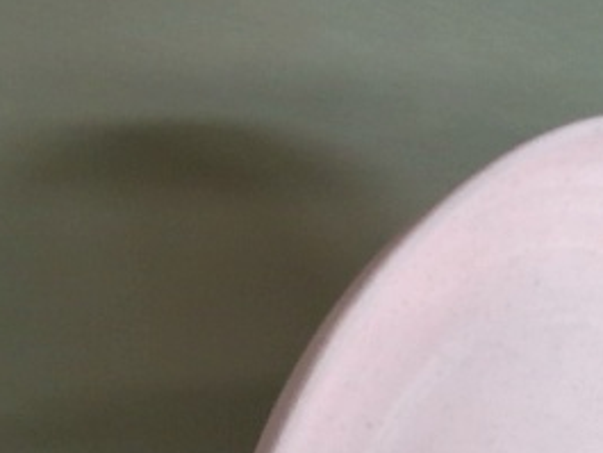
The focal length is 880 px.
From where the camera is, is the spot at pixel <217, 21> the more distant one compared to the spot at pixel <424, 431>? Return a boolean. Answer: True
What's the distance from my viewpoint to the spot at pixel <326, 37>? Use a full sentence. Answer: Judging by eye, the spot at pixel <326, 37> is 26.5 centimeters from the camera.
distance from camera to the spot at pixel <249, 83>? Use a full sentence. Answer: Looking through the camera, the spot at pixel <249, 83> is about 25.8 centimeters away.
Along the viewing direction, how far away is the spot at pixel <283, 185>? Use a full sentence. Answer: The spot at pixel <283, 185> is at a depth of 26.7 centimeters.
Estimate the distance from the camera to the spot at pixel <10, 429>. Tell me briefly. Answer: The spot at pixel <10, 429> sits 24.5 centimeters from the camera.
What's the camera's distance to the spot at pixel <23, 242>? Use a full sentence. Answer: The spot at pixel <23, 242> appears at a camera distance of 24.0 centimeters.
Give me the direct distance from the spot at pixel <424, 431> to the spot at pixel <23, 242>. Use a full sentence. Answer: Going straight from the spot at pixel <424, 431> to the spot at pixel <23, 242> covers 12.4 centimeters.
